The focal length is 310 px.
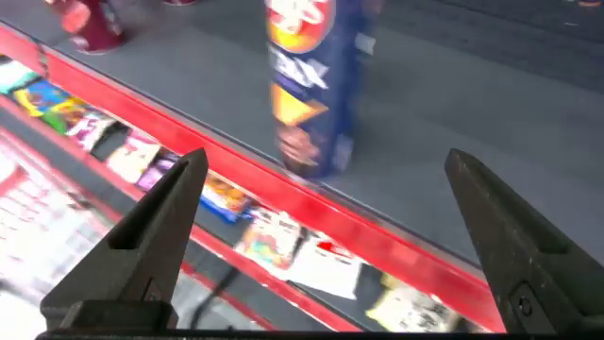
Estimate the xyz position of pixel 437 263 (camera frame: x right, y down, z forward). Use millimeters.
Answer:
(107, 73, 251)

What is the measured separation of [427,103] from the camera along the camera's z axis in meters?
0.358

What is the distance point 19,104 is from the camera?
0.912 metres

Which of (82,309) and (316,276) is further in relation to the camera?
(316,276)

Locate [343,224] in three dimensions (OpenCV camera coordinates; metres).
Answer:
(0.035, 0.047, 0.278)

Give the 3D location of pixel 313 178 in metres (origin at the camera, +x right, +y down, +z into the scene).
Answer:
(0.008, 0.006, 0.273)

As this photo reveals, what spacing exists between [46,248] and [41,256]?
3.0 centimetres

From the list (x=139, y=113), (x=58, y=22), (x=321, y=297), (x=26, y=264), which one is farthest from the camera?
(x=26, y=264)

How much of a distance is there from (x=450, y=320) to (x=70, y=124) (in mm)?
1049

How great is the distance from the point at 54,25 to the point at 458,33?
560 millimetres

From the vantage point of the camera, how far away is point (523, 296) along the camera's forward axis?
0.268ft

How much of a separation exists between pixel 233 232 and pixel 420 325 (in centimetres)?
41.6

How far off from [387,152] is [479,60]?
0.718 ft

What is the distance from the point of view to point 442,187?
0.287 m

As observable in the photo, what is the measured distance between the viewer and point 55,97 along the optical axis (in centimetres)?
91.0

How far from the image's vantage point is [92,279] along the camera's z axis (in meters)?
0.069

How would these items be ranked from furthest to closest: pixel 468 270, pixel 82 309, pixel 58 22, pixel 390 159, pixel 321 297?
1. pixel 321 297
2. pixel 58 22
3. pixel 390 159
4. pixel 468 270
5. pixel 82 309

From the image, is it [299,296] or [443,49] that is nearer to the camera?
[443,49]

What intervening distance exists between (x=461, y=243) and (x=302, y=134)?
15.7 cm

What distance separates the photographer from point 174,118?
0.339 metres

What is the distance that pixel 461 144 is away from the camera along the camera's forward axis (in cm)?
32.2

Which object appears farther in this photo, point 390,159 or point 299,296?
point 299,296

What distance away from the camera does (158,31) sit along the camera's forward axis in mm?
438
